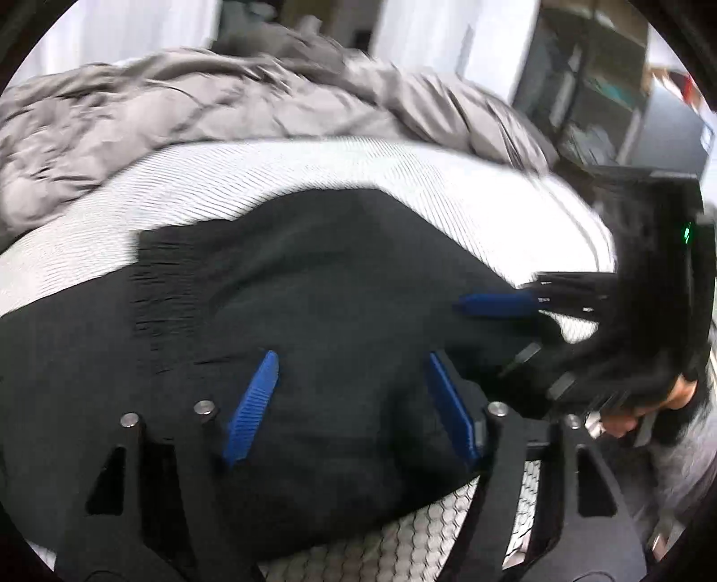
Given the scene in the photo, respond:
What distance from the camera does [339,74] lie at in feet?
1.663

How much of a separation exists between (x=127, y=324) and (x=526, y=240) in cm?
47.9

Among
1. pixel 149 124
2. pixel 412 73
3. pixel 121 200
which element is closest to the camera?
pixel 121 200

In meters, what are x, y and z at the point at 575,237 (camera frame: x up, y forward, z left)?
(0.091, 0.401, -0.439)

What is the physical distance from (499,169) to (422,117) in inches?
8.78

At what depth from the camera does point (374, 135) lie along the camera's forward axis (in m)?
0.550

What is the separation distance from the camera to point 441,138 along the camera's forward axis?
55.6 cm

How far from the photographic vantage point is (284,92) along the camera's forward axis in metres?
0.468

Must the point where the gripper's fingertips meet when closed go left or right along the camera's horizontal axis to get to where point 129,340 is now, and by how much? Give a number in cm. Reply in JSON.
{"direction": "left", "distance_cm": 14.9}

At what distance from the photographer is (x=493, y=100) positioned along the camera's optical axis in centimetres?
49.6

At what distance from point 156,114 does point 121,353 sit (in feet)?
1.650

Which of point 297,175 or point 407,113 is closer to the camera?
point 297,175

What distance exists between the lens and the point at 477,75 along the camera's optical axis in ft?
5.793

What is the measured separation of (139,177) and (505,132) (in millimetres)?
741

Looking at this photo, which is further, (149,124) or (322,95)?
(322,95)

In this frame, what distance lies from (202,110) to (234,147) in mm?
149

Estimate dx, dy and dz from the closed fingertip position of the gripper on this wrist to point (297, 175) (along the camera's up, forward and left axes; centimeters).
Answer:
(18.6, 22.6, 7.3)

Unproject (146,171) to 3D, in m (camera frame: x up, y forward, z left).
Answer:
(0.176, 0.316, 0.317)

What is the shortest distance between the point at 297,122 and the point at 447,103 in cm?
33.5

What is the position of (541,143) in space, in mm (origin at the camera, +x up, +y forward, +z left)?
(401, 568, -543)

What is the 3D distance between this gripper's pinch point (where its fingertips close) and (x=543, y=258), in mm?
349

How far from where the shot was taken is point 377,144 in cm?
51.8

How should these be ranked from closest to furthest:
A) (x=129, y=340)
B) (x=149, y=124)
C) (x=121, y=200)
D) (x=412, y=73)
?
(x=129, y=340) → (x=121, y=200) → (x=149, y=124) → (x=412, y=73)

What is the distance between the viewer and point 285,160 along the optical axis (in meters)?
0.392

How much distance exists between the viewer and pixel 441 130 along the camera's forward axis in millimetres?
539
